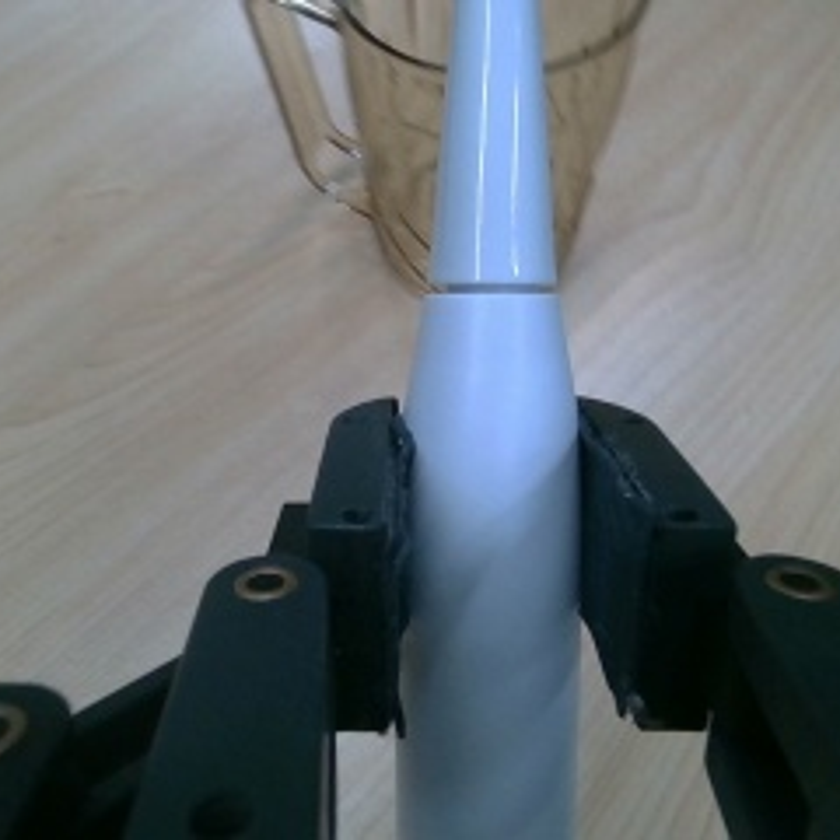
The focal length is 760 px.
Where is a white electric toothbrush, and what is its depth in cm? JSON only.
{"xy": [484, 757], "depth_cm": 9.0}
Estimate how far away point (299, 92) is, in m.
0.24
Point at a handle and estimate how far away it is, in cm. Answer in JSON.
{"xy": [330, 155], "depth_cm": 26.9}
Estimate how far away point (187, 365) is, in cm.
25.3
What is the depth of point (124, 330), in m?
0.26
